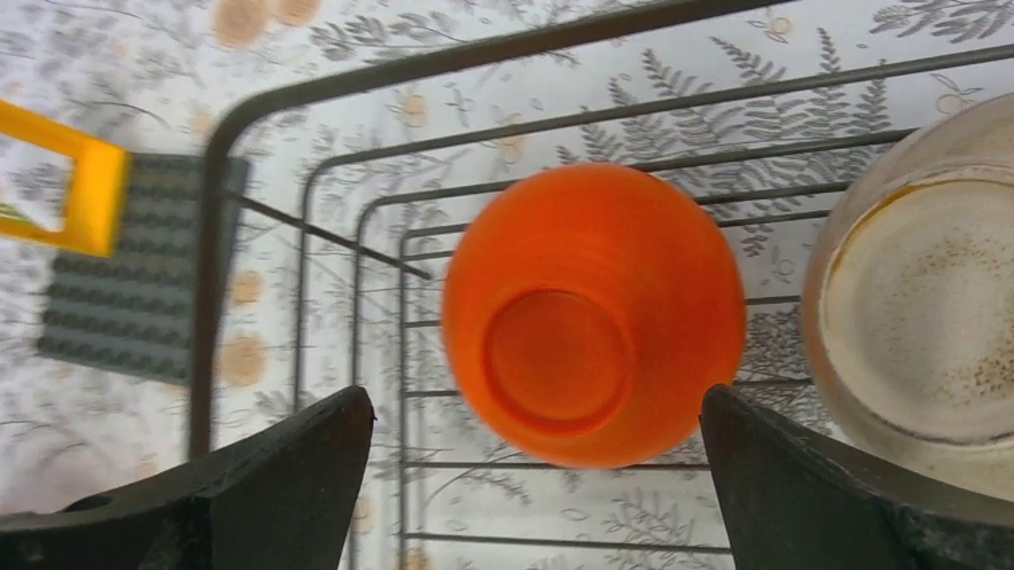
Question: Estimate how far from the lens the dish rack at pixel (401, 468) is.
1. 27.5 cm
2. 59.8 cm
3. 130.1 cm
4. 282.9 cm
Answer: 1. 27.5 cm

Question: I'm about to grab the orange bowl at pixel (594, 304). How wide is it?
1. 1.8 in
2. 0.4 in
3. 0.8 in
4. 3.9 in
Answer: 4. 3.9 in

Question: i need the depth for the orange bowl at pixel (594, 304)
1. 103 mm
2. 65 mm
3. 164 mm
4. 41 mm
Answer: 3. 164 mm

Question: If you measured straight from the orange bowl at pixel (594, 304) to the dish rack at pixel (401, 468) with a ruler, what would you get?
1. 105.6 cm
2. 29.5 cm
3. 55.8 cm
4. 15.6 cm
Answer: 4. 15.6 cm

